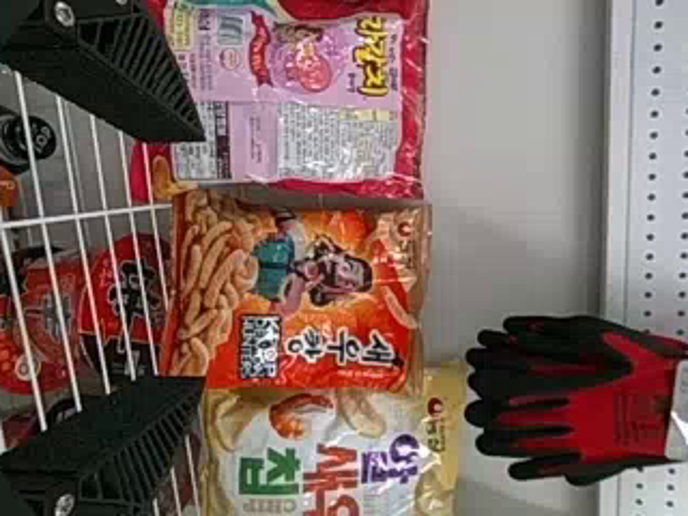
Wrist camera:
> Is the orange snack bag's width bigger than 300 mm? Reply YES or NO.
NO
> How far does the orange snack bag extend at its longest?
202 mm.
> Looking at this photo, what's the depth of the orange snack bag?
I'd estimate 373 mm.
